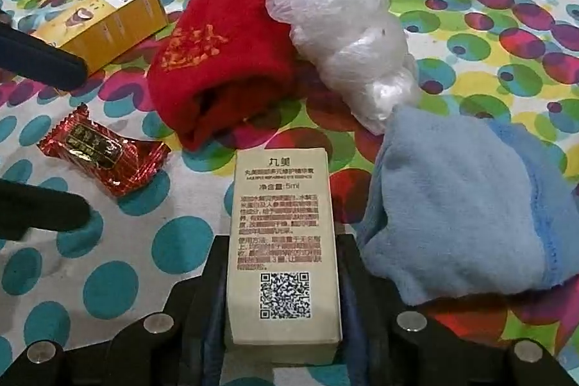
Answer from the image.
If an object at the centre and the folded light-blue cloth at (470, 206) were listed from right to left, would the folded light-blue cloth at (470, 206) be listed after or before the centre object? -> Before
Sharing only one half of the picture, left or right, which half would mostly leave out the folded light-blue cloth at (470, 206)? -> Left
